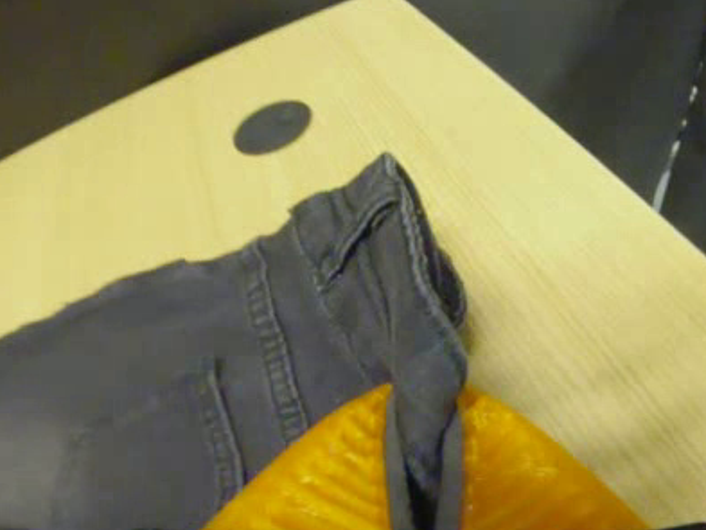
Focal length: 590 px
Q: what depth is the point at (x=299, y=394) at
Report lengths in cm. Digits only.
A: 20.9
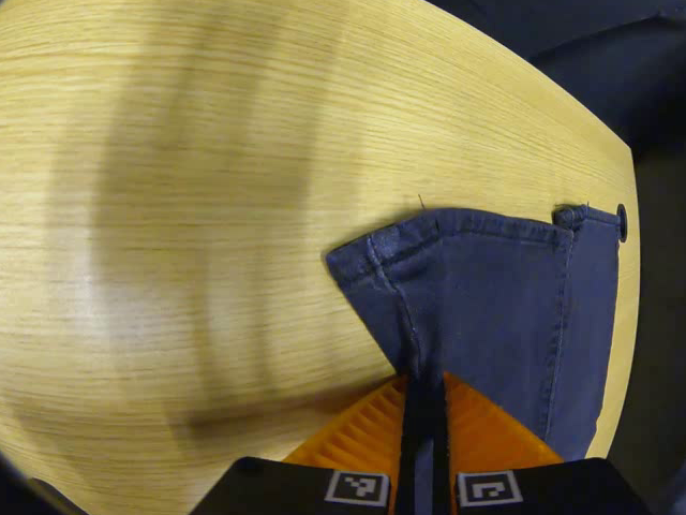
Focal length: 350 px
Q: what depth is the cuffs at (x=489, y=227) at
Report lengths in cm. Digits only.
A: 17.8
